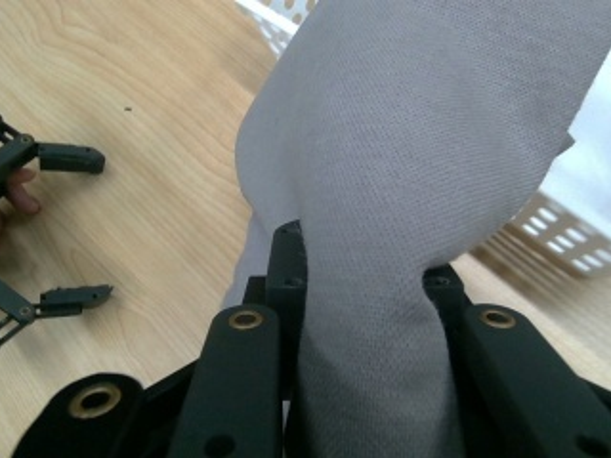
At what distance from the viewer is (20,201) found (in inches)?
11.91

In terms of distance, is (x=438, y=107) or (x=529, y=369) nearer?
(x=529, y=369)

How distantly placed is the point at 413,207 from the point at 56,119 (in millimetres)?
346

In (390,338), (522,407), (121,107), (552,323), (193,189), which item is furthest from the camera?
(121,107)

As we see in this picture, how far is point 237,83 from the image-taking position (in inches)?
11.72

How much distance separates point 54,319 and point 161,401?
0.27 meters

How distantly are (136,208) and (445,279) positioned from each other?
0.838 ft

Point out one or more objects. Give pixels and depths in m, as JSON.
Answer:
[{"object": "cloth", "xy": [424, 144], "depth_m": 0.084}]

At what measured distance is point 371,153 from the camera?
0.08 meters

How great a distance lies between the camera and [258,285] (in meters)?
0.10

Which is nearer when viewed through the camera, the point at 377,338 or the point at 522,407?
the point at 522,407

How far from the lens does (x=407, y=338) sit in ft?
0.24

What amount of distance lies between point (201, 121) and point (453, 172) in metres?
0.25

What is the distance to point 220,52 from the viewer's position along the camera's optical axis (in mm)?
309

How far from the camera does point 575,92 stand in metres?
0.09

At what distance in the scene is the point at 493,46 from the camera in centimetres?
9.0

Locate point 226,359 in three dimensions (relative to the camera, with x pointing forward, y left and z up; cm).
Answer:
(6.5, 1.2, -2.0)

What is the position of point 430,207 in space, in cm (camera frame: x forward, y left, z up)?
(8.2, -2.5, 0.4)
